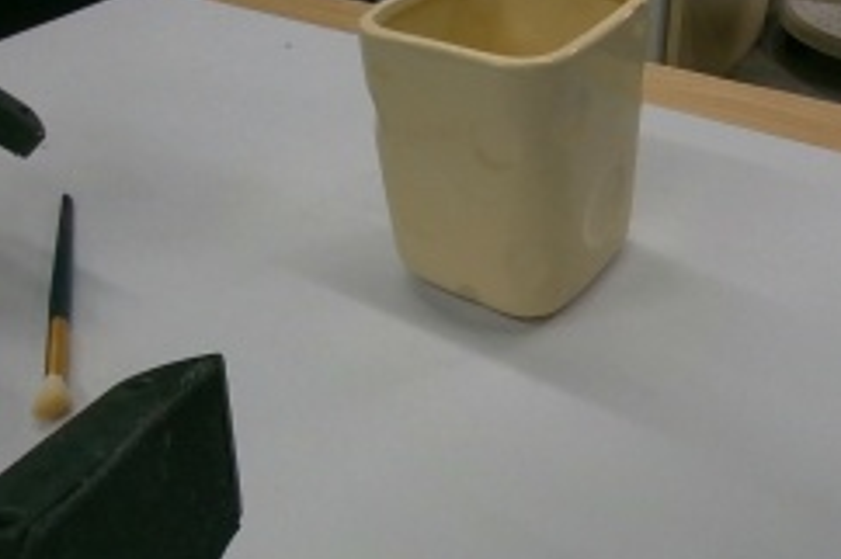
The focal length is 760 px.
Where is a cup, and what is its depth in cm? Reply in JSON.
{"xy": [512, 130], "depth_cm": 23.5}
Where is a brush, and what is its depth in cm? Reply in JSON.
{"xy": [57, 314], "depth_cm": 30.7}
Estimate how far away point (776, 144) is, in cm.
39.4
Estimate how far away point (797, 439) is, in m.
0.25
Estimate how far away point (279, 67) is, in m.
0.49
